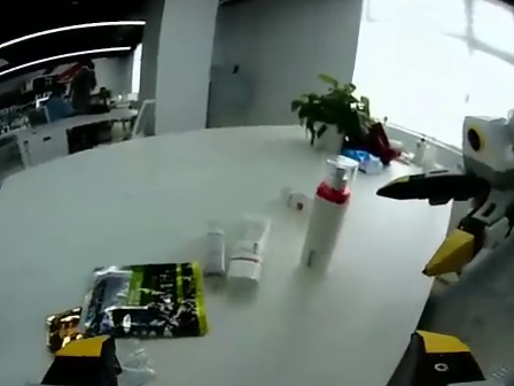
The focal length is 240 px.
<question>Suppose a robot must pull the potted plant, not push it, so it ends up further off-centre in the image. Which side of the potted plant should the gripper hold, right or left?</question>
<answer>Right</answer>
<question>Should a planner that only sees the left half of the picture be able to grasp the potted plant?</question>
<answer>No</answer>
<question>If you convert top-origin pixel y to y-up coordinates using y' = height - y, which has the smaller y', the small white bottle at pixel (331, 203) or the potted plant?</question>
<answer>The small white bottle</answer>
